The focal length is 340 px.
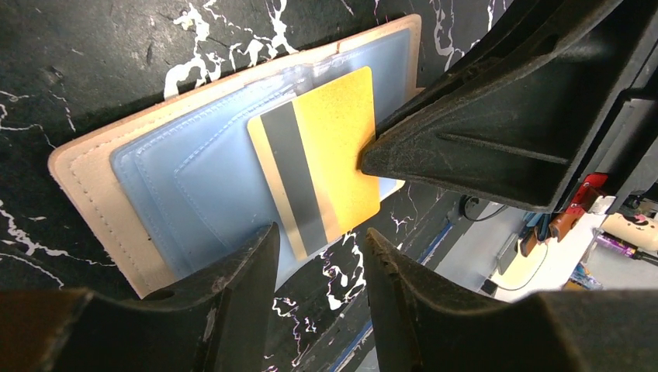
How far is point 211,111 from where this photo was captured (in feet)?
0.350

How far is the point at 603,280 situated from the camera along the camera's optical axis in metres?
2.304

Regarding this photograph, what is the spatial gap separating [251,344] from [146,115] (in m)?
0.071

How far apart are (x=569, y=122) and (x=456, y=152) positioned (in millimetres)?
41

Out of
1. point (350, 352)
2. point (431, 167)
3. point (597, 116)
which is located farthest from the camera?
point (350, 352)

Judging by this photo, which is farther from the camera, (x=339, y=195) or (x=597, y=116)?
(x=339, y=195)

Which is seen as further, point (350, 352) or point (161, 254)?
point (350, 352)

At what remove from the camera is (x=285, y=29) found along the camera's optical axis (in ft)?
0.382

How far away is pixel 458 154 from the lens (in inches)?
5.66

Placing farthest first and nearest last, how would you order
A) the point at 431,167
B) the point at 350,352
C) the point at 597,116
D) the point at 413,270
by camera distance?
the point at 350,352
the point at 431,167
the point at 597,116
the point at 413,270

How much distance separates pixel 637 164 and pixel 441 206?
199mm

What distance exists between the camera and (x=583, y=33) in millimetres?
102

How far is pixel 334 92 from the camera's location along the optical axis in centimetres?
13.3

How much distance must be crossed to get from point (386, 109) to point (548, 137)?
71 mm

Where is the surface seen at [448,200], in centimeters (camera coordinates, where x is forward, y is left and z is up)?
(32.1, -12.1, -1.1)

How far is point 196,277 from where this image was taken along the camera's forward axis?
0.279ft

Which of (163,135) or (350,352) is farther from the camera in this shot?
(350,352)

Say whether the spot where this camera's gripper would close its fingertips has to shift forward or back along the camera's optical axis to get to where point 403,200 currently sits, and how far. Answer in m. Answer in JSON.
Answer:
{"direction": "forward", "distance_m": 0.099}

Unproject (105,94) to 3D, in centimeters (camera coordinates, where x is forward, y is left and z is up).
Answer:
(8.8, 5.7, 2.5)

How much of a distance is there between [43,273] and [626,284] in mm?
3126

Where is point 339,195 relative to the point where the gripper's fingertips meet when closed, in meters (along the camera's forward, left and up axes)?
(0.014, -0.010, 0.015)

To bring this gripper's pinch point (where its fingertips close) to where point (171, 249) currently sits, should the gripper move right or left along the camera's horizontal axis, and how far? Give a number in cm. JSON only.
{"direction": "left", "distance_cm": 5.1}

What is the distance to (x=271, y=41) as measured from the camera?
11.5 cm

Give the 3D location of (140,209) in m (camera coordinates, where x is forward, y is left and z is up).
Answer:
(0.103, 0.056, -0.006)

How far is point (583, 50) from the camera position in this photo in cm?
10.8

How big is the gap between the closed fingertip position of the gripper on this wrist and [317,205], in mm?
14

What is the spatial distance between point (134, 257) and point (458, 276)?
0.497 metres
